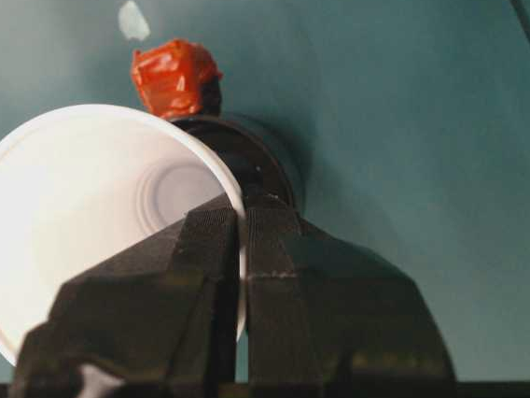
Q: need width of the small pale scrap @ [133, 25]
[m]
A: 0.012m
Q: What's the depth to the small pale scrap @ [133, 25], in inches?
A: 10.3in
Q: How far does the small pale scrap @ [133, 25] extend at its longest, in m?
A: 0.018m
